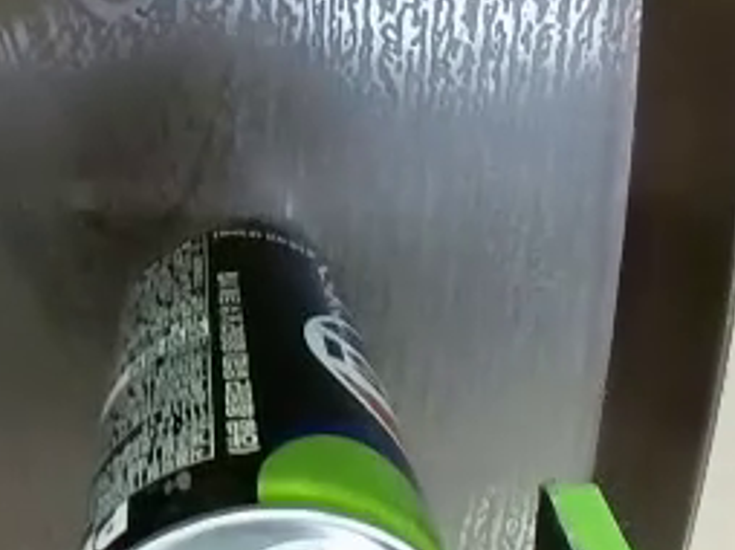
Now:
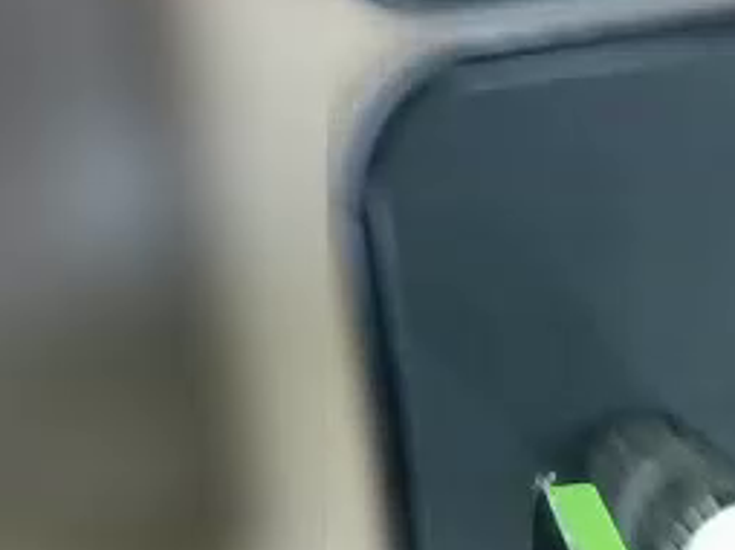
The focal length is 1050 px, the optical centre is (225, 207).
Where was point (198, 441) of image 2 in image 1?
out of view
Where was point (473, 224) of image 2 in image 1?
out of view
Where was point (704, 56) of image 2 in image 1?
out of view
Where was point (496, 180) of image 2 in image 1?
out of view
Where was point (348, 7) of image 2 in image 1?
out of view
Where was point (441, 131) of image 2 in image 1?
out of view
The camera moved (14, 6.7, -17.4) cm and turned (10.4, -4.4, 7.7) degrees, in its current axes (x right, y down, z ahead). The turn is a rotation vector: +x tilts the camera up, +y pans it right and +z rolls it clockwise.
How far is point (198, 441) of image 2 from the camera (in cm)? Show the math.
Match in image 1: out of view, so can't triangulate
Depth by eye: about 40.7 cm
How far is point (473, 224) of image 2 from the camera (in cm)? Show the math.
Match in image 1: out of view, so can't triangulate
Depth by eye: about 39.7 cm
